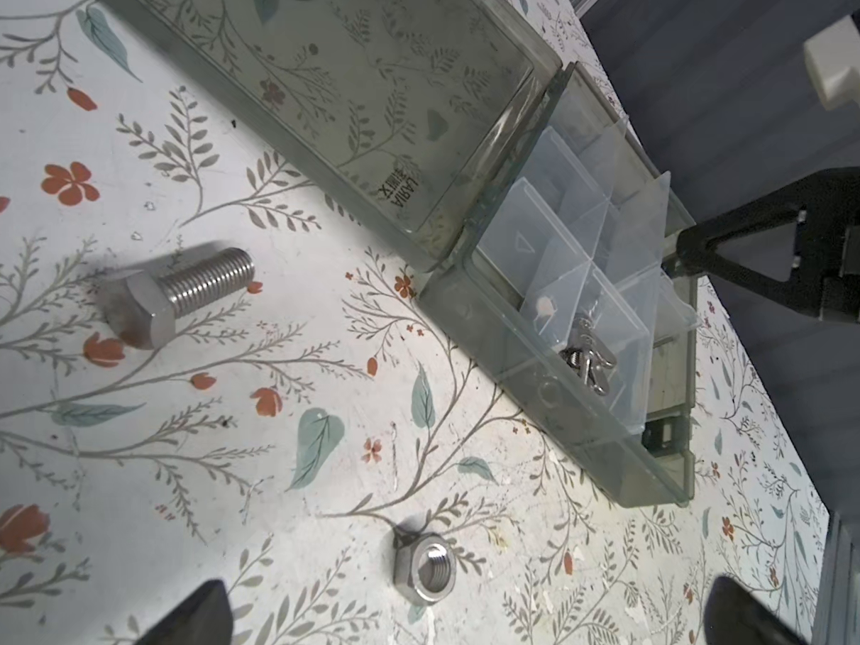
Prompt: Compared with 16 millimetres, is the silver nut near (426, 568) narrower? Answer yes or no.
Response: No.

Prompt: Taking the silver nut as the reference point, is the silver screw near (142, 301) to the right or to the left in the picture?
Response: left

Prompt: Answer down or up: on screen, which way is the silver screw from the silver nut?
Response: up

